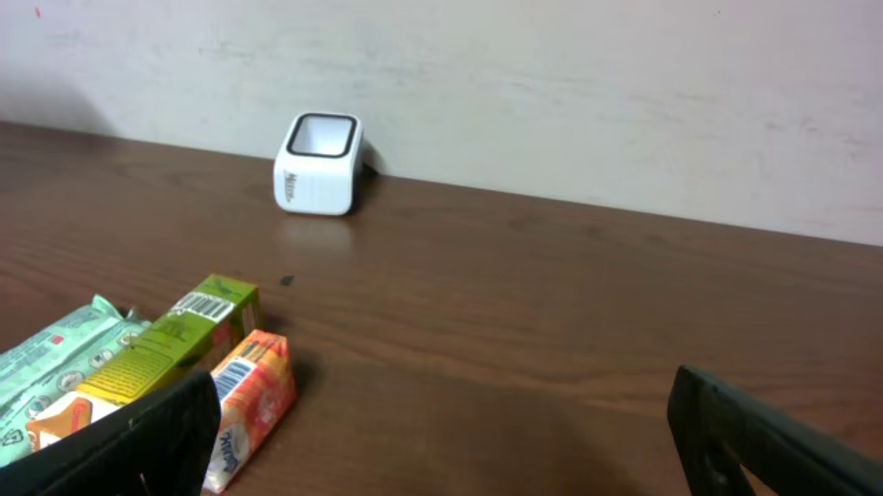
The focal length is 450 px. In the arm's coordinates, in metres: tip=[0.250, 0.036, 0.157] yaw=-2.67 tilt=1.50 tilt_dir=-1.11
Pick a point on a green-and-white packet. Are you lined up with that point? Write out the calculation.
Green-and-white packet: at (60, 357)
Going straight down, the gripper lands: below the picture
Offset right in the picture ≈ -0.219 m
Offset up in the picture ≈ 0.131 m
Picture right, in the arm's axes = (cos(yaw), sin(yaw)) = (cos(-2.67), sin(-2.67)) = (-0.891, -0.454)
Picture up, in the arm's axes = (-sin(yaw), cos(yaw)) = (0.454, -0.891)
Move = offset right × picture right + offset up × picture up = -0.219 × (-0.891, -0.454) + 0.131 × (0.454, -0.891) = (0.255, -0.017) m
Goal = tip + move = (0.250, 0.036) + (0.255, -0.017) = (0.505, 0.019) m
Distance to move = √(0.255² + (-0.017)²) = 0.256 m
Lined up (within 0.02 m)? 0.256 ≥ 0.02, so no
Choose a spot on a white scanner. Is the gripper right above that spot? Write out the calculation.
White scanner: at (318, 167)
Going straight down, the gripper lands: below the picture
Offset right in the picture ≈ -0.127 m
Offset up in the picture ≈ 0.397 m
Picture right, in the arm's axes = (cos(yaw), sin(yaw)) = (cos(-2.67), sin(-2.67)) = (-0.891, -0.454)
Picture up, in the arm's axes = (-sin(yaw), cos(yaw)) = (0.454, -0.891)
Move = offset right × picture right + offset up × picture up = -0.127 × (-0.891, -0.454) + 0.397 × (0.454, -0.891) = (0.293, -0.296) m
Goal = tip + move = (0.250, 0.036) + (0.293, -0.296) = (0.543, -0.260) m
Distance to move = √(0.293² + (-0.296)²) = 0.416 m
Lined up (within 0.02 m)? 0.416 ≥ 0.02, so no
